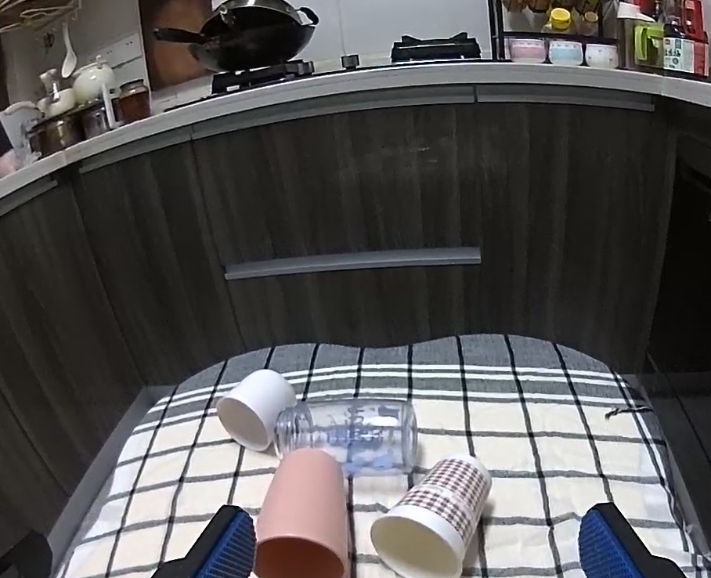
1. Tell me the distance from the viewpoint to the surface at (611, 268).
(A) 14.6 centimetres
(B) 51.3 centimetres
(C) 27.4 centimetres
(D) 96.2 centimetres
D
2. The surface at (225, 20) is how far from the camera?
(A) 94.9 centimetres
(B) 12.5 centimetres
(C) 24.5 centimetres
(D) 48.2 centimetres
A
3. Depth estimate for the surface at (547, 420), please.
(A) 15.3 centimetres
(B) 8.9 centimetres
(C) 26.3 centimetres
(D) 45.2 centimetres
D
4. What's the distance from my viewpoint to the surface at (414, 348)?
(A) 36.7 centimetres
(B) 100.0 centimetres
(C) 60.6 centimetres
C
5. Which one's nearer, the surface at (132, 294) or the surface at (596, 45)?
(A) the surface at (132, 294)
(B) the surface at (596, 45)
B
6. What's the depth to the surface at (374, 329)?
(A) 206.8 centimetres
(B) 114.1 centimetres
B
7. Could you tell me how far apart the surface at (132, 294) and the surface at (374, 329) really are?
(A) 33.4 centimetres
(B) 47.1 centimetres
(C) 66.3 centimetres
C
